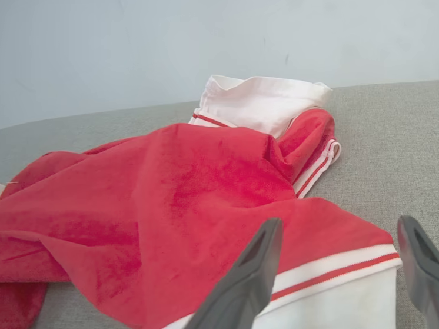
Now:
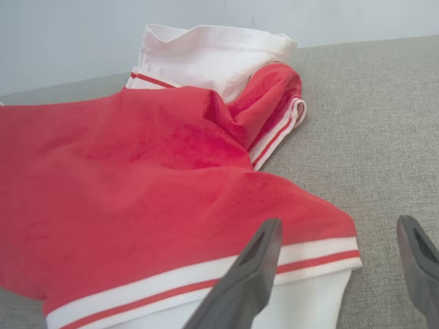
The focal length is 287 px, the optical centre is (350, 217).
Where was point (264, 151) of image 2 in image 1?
[305, 185]
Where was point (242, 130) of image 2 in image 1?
[290, 168]
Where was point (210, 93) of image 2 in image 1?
[268, 138]
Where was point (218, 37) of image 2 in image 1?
[267, 86]
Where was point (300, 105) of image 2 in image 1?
[336, 147]
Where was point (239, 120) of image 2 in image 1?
[288, 161]
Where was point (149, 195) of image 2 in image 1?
[216, 222]
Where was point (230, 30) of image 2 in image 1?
[278, 80]
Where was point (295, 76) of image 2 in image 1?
[330, 119]
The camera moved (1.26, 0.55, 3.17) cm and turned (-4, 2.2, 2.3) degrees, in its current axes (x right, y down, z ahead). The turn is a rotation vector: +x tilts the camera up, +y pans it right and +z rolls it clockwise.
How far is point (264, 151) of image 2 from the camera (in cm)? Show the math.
Match in image 1: (305, 185)
Lens distortion: small
Corrected for the turn = (305, 185) rotated by (4, -2.2, -2.3) degrees = (291, 166)
Parallax in x = 291 - 264 = 27 px
Pixels from centre = 291 - 350 = -59 px
Depth = (focal length * move right - pixels from centre * move ahead) / parallax = (287 * 1.26 - (-59) * 3.17) / 27 = (361.62 - (-187.03)) / 27 = 548.65 / 27 = 20.3 cm
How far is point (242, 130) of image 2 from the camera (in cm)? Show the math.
Match in image 1: (290, 168)
Lens distortion: small
Corrected for the turn = (290, 168) rotated by (4, -2.2, -2.3) degrees = (275, 149)
Parallax in x = 275 - 242 = 33 px
Pixels from centre = 275 - 350 = -75 px
Depth = (focal length * move right - pixels from centre * move ahead) / parallax = (287 * 1.26 - (-75) * 3.17) / 33 = (361.62 - (-237.75)) / 33 = 599.37 / 33 = 18.2 cm
